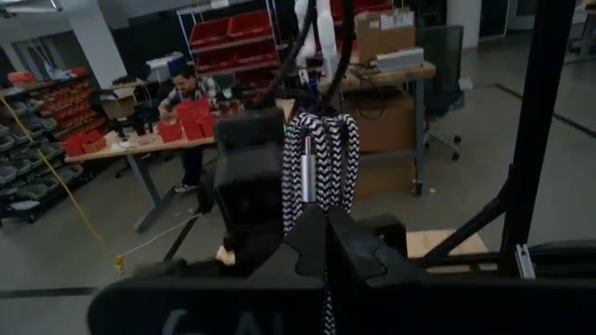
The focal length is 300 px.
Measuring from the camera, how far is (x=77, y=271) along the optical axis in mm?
2424

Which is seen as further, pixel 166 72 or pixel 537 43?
pixel 166 72

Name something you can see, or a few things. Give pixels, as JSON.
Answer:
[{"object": "black-and-white braided cable", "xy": [320, 159]}]

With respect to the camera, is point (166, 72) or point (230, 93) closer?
point (230, 93)

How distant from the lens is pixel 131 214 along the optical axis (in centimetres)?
309.1

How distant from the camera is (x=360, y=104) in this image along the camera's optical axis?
94.00 inches

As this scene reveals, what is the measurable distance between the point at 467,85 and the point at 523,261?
263.8 centimetres

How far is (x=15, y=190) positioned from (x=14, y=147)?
1.584 feet

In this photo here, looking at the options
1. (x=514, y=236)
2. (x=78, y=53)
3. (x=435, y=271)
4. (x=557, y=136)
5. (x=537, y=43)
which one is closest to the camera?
(x=537, y=43)

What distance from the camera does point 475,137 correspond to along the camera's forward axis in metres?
3.323

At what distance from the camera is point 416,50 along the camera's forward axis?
2093 millimetres

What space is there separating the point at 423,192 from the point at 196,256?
1.941 meters

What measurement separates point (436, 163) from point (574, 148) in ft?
4.287

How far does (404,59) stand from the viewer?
2110 mm

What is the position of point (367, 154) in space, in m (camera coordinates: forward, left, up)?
(2.419, -0.539, 0.124)

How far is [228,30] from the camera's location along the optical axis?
14.833ft

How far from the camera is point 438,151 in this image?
124.98 inches

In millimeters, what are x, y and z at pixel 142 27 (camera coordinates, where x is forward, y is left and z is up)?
(4843, 2546, 2319)
